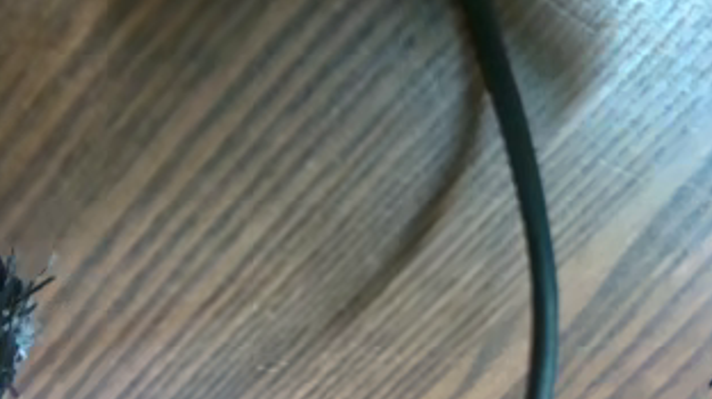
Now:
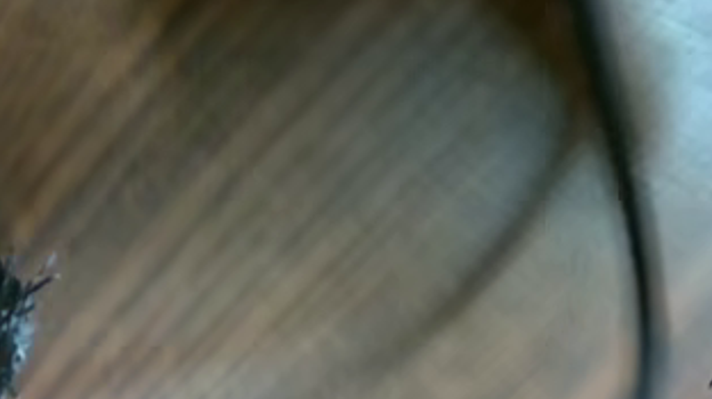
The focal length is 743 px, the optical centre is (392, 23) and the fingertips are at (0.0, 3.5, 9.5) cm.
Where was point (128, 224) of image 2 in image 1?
[67, 211]
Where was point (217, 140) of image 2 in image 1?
[148, 131]
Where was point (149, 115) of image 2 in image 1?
[82, 111]
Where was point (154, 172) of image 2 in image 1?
[88, 163]
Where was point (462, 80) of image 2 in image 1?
[371, 74]
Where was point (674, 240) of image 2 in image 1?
[574, 220]
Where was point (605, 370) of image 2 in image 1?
[519, 342]
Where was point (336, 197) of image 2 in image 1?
[260, 183]
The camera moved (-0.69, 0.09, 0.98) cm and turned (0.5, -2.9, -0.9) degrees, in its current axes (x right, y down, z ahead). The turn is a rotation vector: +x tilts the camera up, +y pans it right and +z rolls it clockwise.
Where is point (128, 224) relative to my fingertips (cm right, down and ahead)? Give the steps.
Match in image 1: (67, 211)
Lens distortion: small
Without the rotation = (67, 211) rotated by (-0.5, 2.9, 0.9) degrees = (107, 209)
Disparity in x = 107 − 128 = -21 px
Pixels from centre = 107 − 392 = -285 px
Depth = (focal length × move right − pixels from centre × move ahead) ÷ disparity = (743 × (-0.69) − (-285) × 0.98) ÷ (-21) = (-512.67 − (-279.3)) ÷ (-21) = -233.37 ÷ (-21) = 11.1 cm
Right of the camera = (x − centre x) × depth ÷ focal length = (128 − 392) × 11.1 ÷ 743 = -3.9 cm
Down from the camera = (y − centre y) × depth ÷ focal length = (224 − 23) × 11.1 ÷ 743 = 3.0 cm
From the fingertips = (right, down, depth) − fingertips = (-3.9, 3.0, 11.1) − (0.0, 3.5, 9.5) = (-3.9, -0.5, 1.6) cm
Between the fingers? no
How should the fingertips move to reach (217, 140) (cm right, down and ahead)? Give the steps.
Match in image 1: (148, 131)
Lens distortion: small
Without the rotation = (148, 131) rotated by (-0.5, 2.9, 0.9) degrees = (187, 132)
Disparity in x = 187 − 217 = -30 px
Pixels from centre = 187 − 392 = -205 px
Depth = (focal length × move right − pixels from centre × move ahead) ÷ disparity = (743 × (-0.69) − (-205) × 0.98) ÷ (-30) = (-512.67 − (-200.9)) ÷ (-30) = -311.77 ÷ (-30) = 10.4 cm
Right of the camera = (x − centre x) × depth ÷ focal length = (217 − 392) × 10.4 ÷ 743 = -2.4 cm
Down from the camera = (y − centre y) × depth ÷ focal length = (140 − 23) × 10.4 ÷ 743 = 1.6 cm
From the fingertips = (right, down, depth) − fingertips = (-2.4, 1.6, 10.4) − (0.0, 3.5, 9.5) = (-2.4, -1.9, 0.9) cm
Between the fingers? no
